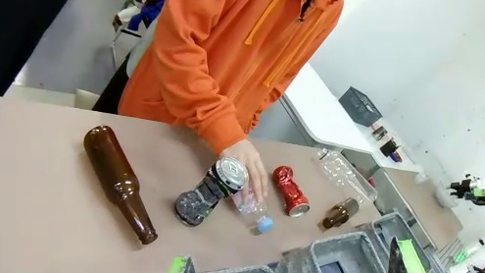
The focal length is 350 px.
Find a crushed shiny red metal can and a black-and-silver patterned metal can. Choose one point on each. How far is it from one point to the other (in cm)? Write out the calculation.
Crushed shiny red metal can: pixel (290, 191), depth ~ 82.9 cm
Black-and-silver patterned metal can: pixel (205, 194), depth ~ 54.9 cm
Offset across the image ~ 14.0 cm
Depth offset = 82.9 - 54.9 = 28.0 cm
Total distance = sqrt(offset across the image**2 + depth offset**2) = sqrt(14.0**2 + 28.0**2) = 31.3 cm
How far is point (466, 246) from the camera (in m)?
2.249
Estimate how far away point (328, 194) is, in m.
1.035
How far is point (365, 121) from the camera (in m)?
2.207
